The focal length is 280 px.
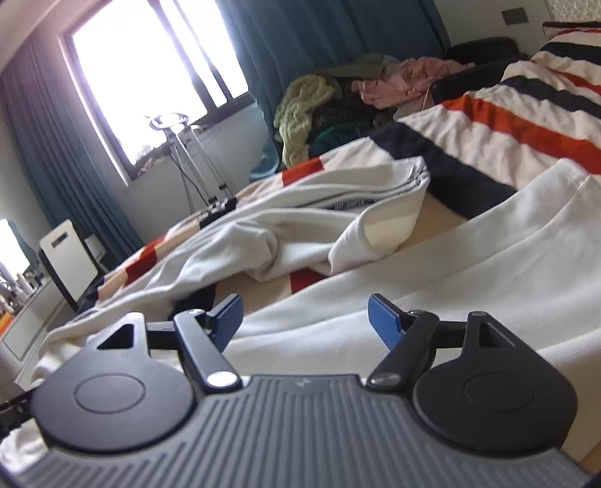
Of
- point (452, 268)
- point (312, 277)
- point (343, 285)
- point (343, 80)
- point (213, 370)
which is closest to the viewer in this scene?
point (213, 370)

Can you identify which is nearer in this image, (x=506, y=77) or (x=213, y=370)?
(x=213, y=370)

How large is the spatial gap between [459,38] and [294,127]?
1.39 metres

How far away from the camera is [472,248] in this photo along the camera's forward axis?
22.5 cm

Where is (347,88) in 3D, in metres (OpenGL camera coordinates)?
(0.205, 0.747, -1.292)

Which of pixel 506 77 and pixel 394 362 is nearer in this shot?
pixel 394 362

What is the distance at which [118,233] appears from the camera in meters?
1.69

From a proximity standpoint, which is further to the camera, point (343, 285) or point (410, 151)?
point (410, 151)

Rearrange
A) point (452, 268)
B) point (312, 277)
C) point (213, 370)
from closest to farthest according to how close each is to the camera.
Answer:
point (213, 370)
point (452, 268)
point (312, 277)

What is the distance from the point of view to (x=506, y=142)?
0.35 metres

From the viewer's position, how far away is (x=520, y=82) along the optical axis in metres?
0.47

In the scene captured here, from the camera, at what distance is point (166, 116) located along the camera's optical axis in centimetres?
137.3

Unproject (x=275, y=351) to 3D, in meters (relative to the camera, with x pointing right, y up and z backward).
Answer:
(-0.027, -0.102, -0.228)

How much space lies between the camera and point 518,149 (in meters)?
0.32

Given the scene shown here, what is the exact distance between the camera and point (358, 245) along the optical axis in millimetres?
260

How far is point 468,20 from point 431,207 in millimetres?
1804

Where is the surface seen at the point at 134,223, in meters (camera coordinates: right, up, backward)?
(-1.266, 0.081, -1.778)

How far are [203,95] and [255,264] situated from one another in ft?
5.70

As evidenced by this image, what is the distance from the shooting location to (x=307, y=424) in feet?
0.15

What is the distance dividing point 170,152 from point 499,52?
2.15m

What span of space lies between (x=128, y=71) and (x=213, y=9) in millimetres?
744

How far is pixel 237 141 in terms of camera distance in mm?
1659

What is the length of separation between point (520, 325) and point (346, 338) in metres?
0.13
